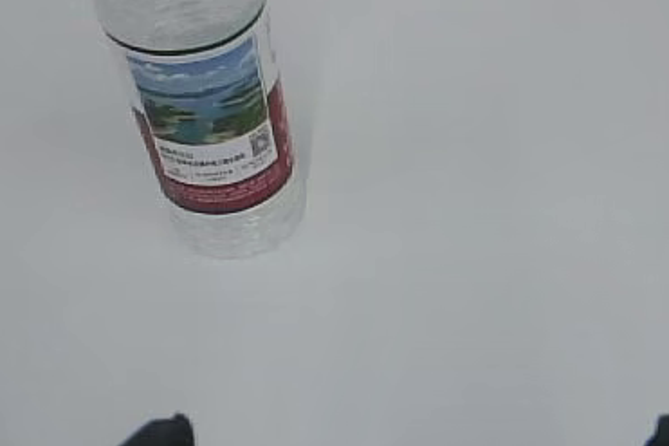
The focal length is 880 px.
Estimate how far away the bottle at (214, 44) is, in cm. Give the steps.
Physical span ≈ 5.5 cm
Edges: (124, 68), (267, 31)
Span in the image = √((267 − 124)² + (68 − 31)²) = 148 px
Depth = focal length × physical span ÷ span in the image = 880 × 5.5 ÷ 148 = 32.7 cm
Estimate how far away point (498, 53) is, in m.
0.51
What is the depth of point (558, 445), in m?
0.36
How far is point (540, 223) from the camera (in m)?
0.43
